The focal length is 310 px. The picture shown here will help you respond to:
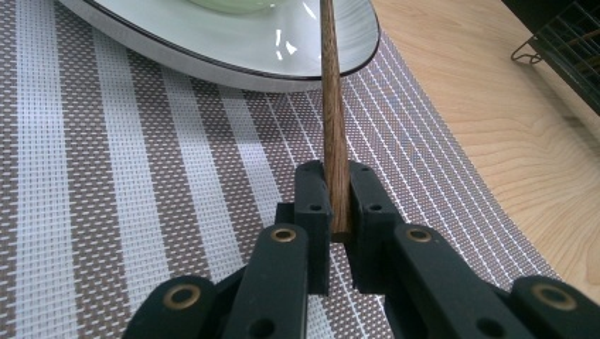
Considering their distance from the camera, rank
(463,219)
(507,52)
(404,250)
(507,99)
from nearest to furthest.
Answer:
(404,250), (463,219), (507,99), (507,52)

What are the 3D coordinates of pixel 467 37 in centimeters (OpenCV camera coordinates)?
(20.0, -15.8, 36.5)

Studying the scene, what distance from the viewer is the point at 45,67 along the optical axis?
10.6 centimetres

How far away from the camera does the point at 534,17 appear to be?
112.1 centimetres

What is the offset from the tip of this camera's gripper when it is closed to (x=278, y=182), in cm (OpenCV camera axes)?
(-1.9, -0.2, 1.3)

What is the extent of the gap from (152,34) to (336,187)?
7.2 cm

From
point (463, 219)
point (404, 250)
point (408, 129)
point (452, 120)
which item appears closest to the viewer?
point (404, 250)

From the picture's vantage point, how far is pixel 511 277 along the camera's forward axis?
16.4cm

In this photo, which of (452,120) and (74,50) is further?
(452,120)

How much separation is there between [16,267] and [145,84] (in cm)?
7.5

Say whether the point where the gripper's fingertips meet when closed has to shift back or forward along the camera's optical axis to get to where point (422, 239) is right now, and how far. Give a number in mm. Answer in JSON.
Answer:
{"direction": "back", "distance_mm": 44}

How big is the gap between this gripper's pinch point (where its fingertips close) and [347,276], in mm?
34

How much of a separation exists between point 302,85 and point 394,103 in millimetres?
117

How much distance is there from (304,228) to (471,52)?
1.180 ft

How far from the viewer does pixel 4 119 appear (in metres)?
0.09

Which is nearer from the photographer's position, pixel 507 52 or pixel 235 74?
pixel 235 74

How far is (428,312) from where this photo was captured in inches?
2.15

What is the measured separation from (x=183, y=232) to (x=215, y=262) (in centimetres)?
1.4

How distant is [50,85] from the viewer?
0.10 metres

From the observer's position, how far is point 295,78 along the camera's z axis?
0.11 m

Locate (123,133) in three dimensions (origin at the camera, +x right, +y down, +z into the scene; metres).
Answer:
(-0.062, -0.013, 0.107)

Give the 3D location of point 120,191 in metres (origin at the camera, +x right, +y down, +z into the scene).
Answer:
(-0.057, 0.007, 0.096)

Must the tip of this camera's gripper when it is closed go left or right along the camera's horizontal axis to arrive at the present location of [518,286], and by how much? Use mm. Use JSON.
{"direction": "right", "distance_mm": 31}

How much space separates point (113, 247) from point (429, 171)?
160mm

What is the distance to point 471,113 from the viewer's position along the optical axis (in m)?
0.25

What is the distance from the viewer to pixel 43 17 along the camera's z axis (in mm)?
116
